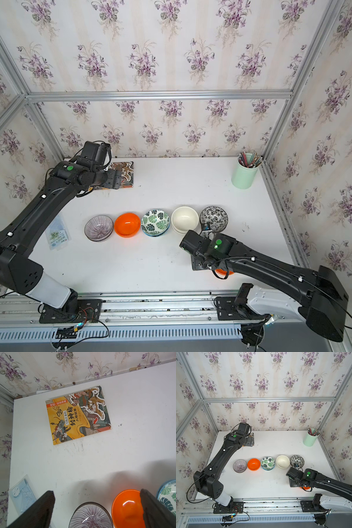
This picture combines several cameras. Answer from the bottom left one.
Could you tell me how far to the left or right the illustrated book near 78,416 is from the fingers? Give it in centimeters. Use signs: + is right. -7.2
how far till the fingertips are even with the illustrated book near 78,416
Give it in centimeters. 31.8
